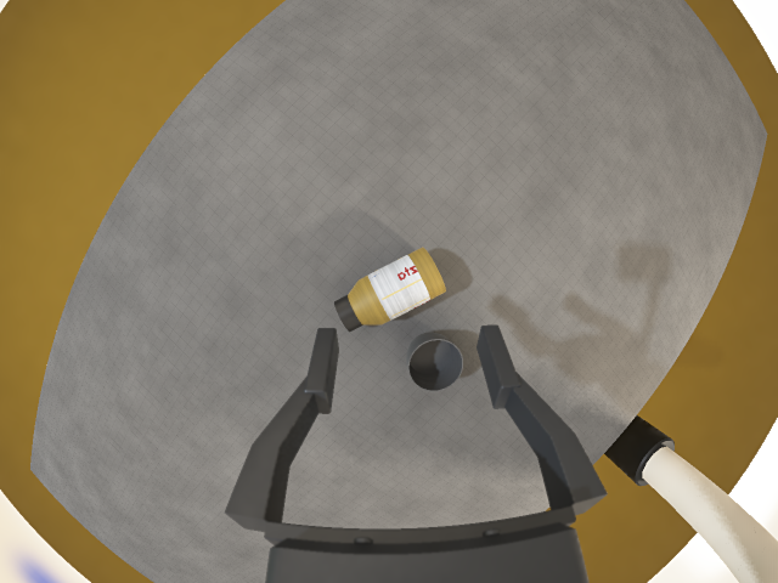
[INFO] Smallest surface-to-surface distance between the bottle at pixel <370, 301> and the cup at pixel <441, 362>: 2.7cm
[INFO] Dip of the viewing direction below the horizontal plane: 81 degrees
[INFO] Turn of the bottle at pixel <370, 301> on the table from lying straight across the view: 27 degrees
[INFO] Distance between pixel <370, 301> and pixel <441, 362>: 10.3cm
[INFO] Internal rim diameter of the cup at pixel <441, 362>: 4.7cm
